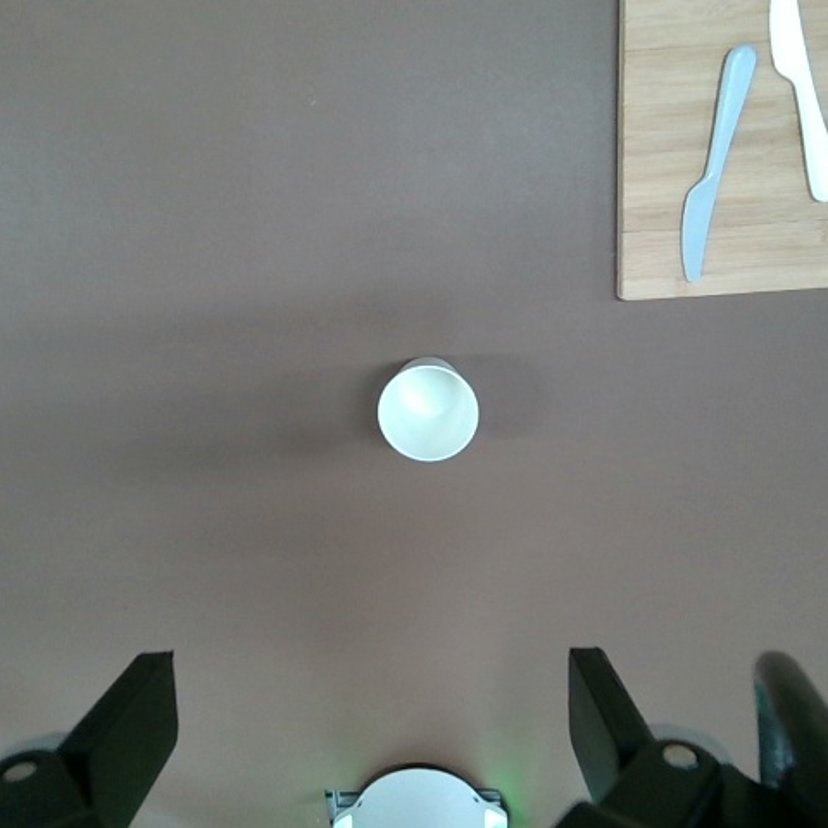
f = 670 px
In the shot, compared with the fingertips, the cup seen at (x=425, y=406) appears higher.
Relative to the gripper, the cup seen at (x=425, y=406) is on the right.
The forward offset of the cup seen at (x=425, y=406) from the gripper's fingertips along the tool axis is 40.9 cm.
